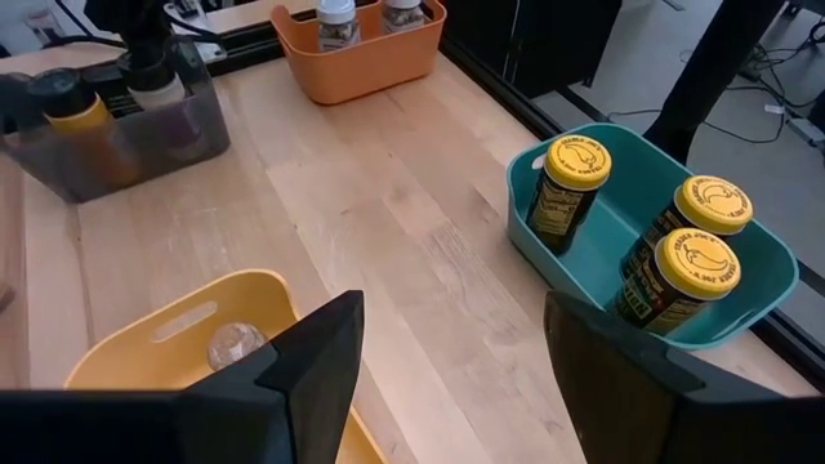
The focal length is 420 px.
Question: How far ahead of your fingertips is the teal bin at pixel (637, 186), counting only the way the gripper faces? I need it in centimeters.
Answer: 29.6 cm

Question: If you want to line up with the teal bin, is it a left or a right move?
Answer: right

